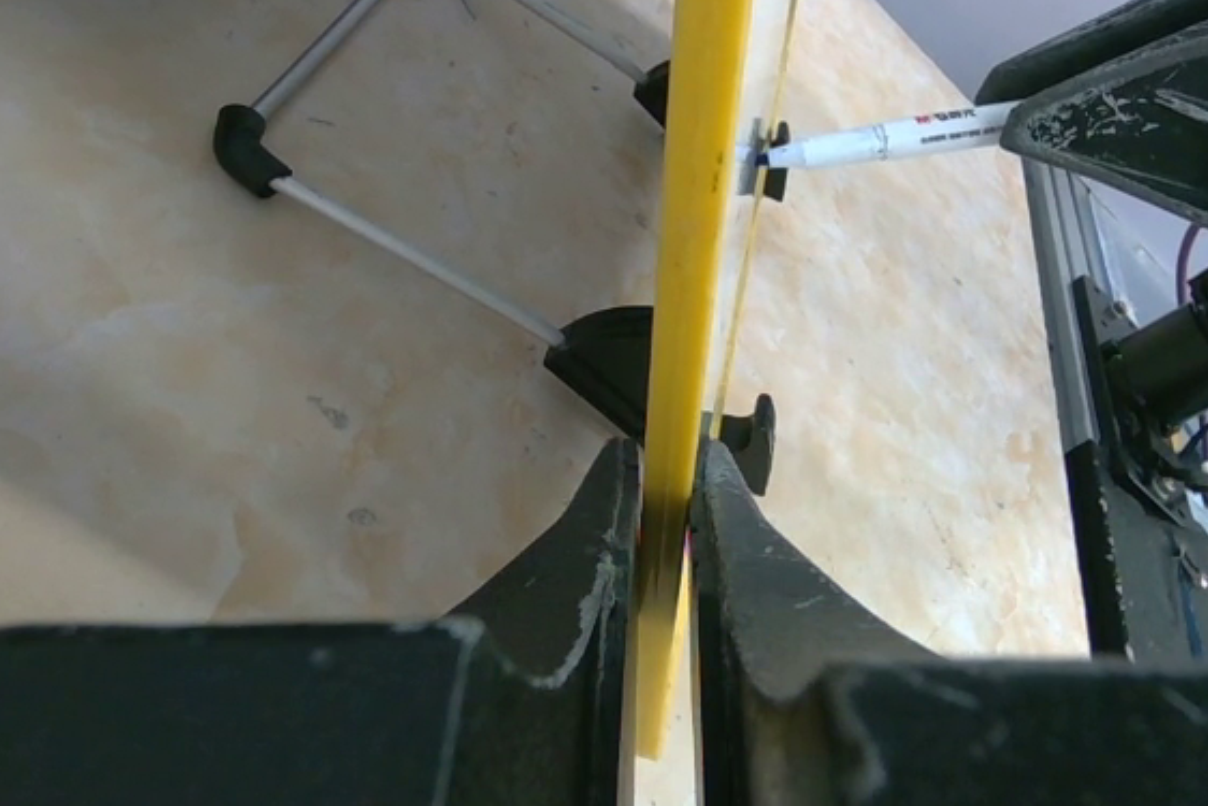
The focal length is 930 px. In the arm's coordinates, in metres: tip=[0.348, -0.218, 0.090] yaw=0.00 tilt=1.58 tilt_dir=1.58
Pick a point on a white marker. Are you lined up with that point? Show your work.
White marker: at (961, 127)
Where the gripper would land if it went straight down: (444, 635)
Gap right in the image ≈ 0.067 m
Gap up in the image ≈ 0.108 m
Image right, in the arm's axes = (cos(yaw), sin(yaw)) = (cos(0.00), sin(0.00)) = (1.000, 0.000)
Image up, in the arm's axes = (-sin(yaw), cos(yaw)) = (0.000, 1.000)
Move = gap right × image right + gap up × image up = 0.067 × (1.000, 0.000) + 0.108 × (0.000, 1.000) = (0.067, 0.108) m
Target = tip + move = (0.348, -0.218) + (0.067, 0.108) = (0.415, -0.110) m
Distance to move = √(0.067² + 0.108²) = 0.127 m
Lined up (within 0.02 m)? 0.127 ≥ 0.02, so no
